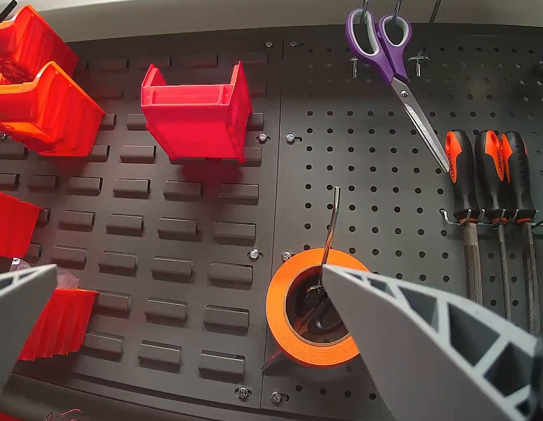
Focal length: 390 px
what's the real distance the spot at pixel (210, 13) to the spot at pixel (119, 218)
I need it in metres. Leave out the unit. 0.462
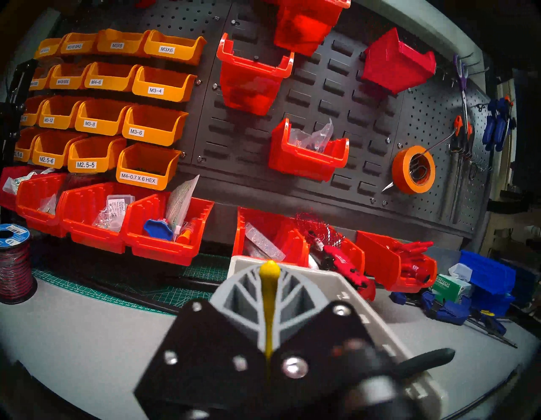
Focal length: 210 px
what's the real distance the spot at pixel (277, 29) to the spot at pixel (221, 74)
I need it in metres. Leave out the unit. 0.200
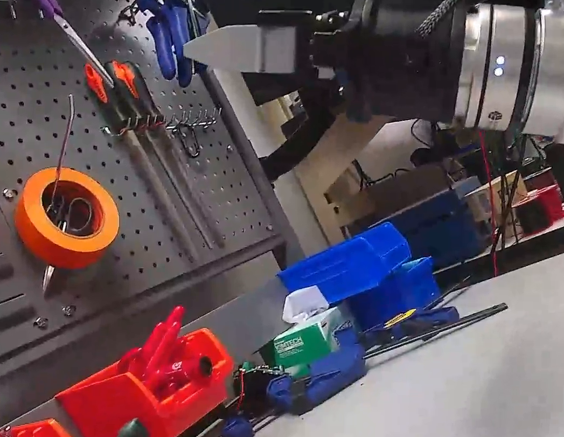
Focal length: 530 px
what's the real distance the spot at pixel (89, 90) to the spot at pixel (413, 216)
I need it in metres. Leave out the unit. 0.652
